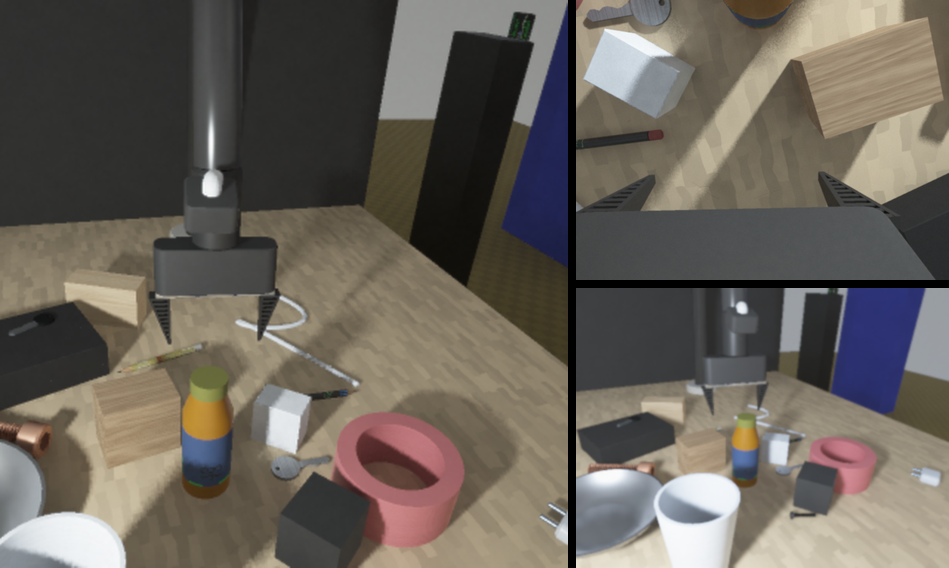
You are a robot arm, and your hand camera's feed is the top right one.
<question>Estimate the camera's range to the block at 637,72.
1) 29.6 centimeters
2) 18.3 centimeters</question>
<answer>2</answer>
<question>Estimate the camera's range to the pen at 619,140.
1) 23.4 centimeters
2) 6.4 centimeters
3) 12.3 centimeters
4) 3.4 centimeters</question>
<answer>1</answer>
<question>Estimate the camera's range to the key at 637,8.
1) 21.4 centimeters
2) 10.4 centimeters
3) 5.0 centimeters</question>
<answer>1</answer>
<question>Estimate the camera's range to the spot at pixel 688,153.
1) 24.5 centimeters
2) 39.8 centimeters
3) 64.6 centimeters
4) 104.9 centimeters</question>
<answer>1</answer>
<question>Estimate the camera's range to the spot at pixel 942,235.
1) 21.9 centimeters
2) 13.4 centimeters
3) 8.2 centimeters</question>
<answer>1</answer>
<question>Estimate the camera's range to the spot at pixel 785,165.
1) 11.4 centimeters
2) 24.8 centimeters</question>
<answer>2</answer>
